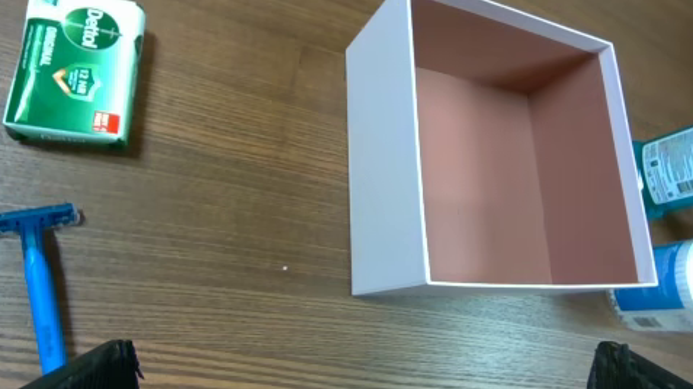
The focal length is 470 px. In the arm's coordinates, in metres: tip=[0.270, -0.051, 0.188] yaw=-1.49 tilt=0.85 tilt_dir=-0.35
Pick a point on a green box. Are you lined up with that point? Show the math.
Green box: at (69, 103)
Going straight down, the gripper lands at: (211, 348)
Offset right in the picture ≈ -0.088 m
Offset up in the picture ≈ 0.123 m
Picture right, in the arm's axes = (cos(yaw), sin(yaw)) = (cos(-1.49), sin(-1.49)) = (0.081, -0.997)
Picture up, in the arm's axes = (-sin(yaw), cos(yaw)) = (0.997, 0.081)
Move = offset right × picture right + offset up × picture up = -0.088 × (0.081, -0.997) + 0.123 × (0.997, 0.081) = (0.116, 0.098) m
Target = tip + move = (0.270, -0.051) + (0.116, 0.098) = (0.386, 0.047) m
Length of the move = √(0.116² + 0.098²) = 0.152 m
Lined up (within 0.02 m)? 0.152 ≥ 0.02, so no
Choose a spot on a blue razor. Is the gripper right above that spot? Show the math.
Blue razor: at (26, 224)
Going straight down, the gripper lands at: (211, 348)
Offset right in the picture ≈ -0.098 m
Offset up in the picture ≈ 0.059 m
Picture right, in the arm's axes = (cos(yaw), sin(yaw)) = (cos(-1.49), sin(-1.49)) = (0.081, -0.997)
Picture up, in the arm's axes = (-sin(yaw), cos(yaw)) = (0.997, 0.081)
Move = offset right × picture right + offset up × picture up = -0.098 × (0.081, -0.997) + 0.059 × (0.997, 0.081) = (0.051, 0.102) m
Target = tip + move = (0.270, -0.051) + (0.051, 0.102) = (0.321, 0.051) m
Length of the move = √(0.051² + 0.102²) = 0.114 m
Lined up (within 0.02 m)? 0.114 ≥ 0.02, so no
